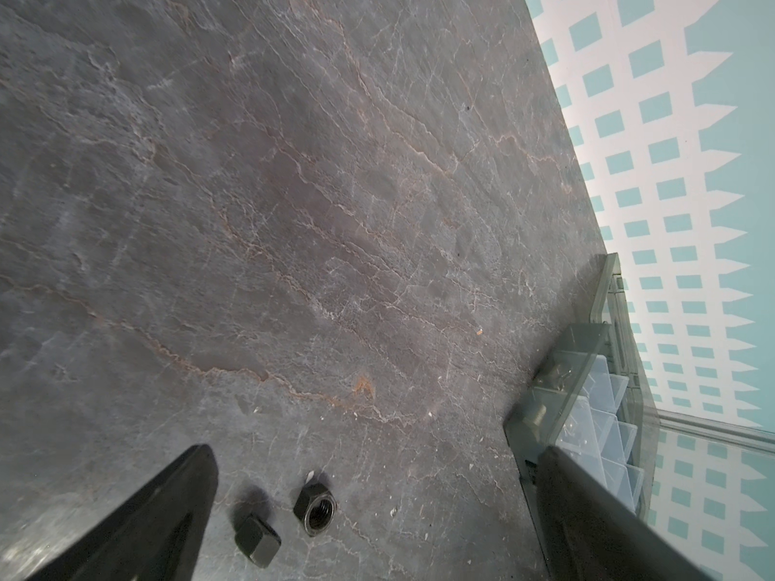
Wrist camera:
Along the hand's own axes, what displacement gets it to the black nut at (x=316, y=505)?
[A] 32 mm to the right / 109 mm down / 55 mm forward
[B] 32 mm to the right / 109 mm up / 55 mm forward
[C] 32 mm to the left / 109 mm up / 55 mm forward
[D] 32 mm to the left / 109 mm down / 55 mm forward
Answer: D
